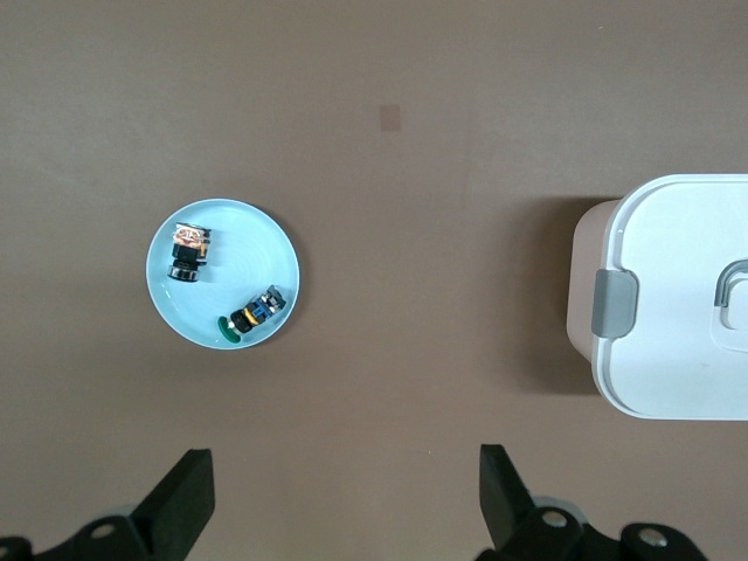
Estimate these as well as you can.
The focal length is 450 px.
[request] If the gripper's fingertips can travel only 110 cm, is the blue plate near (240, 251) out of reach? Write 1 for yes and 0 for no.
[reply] 0
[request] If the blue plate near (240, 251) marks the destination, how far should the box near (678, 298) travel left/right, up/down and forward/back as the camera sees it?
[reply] 45.1 cm left, 5.4 cm up, 13.8 cm forward
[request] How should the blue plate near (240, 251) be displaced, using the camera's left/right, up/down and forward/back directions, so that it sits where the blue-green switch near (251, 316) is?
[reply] 2.1 cm right, 7.8 cm down, 2.3 cm back
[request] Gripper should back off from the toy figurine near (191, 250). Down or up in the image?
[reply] Down
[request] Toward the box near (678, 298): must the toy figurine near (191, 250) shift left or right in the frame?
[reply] Right
